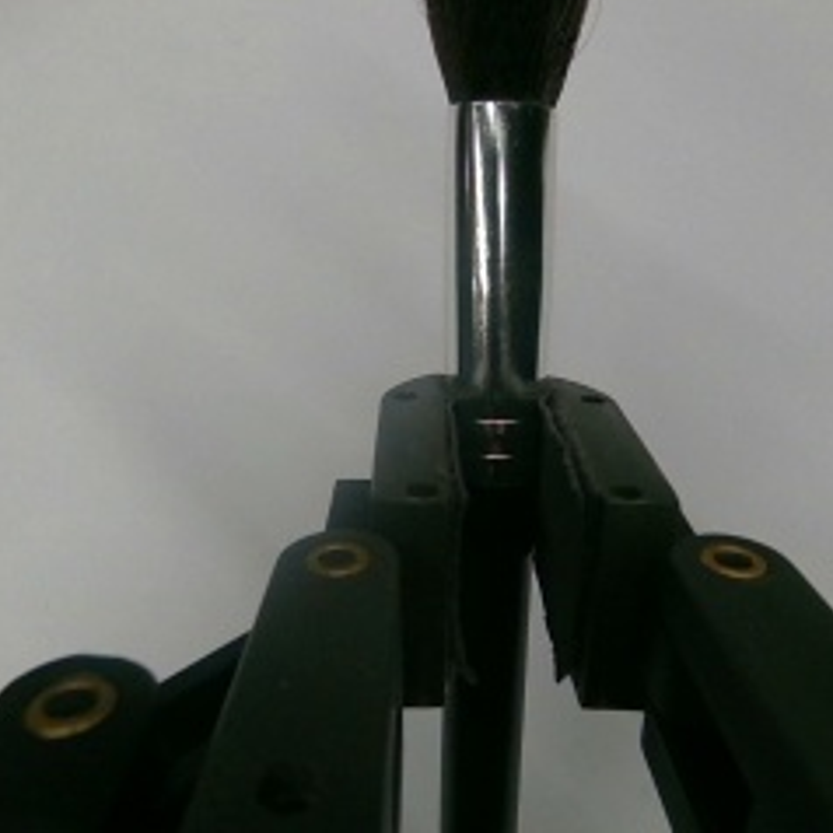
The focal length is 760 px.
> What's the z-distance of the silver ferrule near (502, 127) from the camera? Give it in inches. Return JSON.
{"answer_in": 3.0}
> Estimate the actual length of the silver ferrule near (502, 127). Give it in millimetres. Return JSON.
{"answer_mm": 30}
